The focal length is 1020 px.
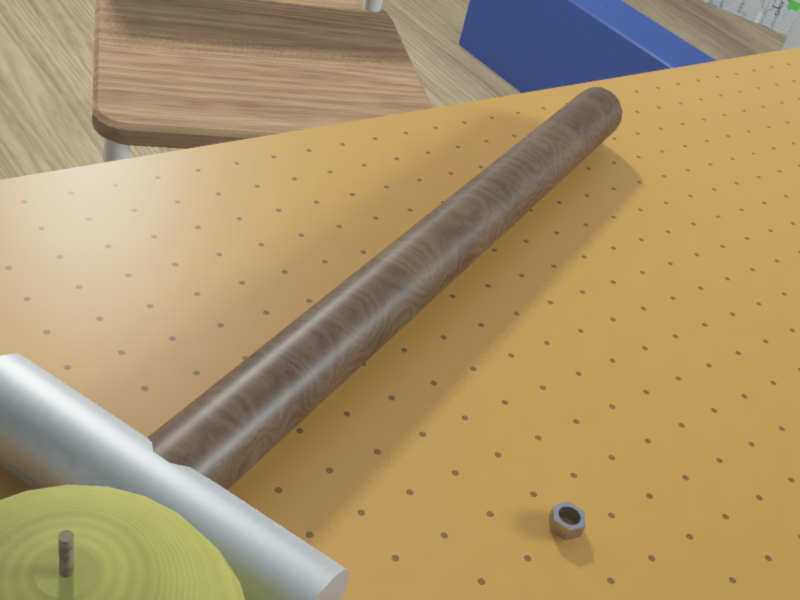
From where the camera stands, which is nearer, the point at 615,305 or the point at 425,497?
the point at 425,497

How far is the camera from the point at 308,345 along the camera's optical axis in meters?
0.30

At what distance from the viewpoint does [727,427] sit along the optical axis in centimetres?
35.2

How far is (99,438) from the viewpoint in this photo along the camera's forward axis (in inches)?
10.20

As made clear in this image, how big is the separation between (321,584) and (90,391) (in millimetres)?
108

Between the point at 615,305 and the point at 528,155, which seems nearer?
the point at 615,305

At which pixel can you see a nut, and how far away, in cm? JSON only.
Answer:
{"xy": [569, 514], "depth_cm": 30.4}

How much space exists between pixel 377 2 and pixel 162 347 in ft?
4.33

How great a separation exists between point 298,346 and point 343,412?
3.1cm

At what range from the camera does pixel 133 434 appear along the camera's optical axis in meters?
0.27

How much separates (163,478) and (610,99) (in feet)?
1.02

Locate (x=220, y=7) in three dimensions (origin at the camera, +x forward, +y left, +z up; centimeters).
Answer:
(147.1, 26.0, 42.3)

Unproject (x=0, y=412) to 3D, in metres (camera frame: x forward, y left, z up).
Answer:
(0.263, 0.103, -0.029)

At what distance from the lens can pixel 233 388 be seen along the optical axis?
0.930 ft

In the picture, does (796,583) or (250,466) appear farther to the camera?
(796,583)

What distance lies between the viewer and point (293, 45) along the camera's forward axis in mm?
1423

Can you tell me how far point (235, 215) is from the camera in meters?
0.39

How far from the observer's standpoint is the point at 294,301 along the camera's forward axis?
358mm
